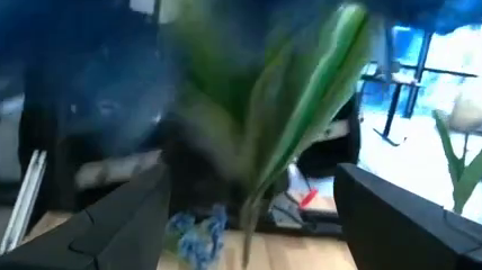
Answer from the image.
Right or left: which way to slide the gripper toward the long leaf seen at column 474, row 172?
right

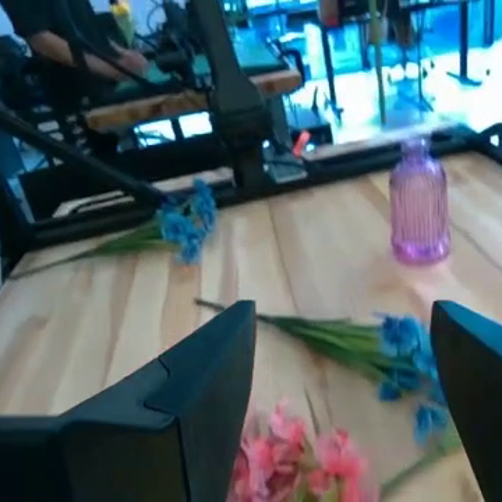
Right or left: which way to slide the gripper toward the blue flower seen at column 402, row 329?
right

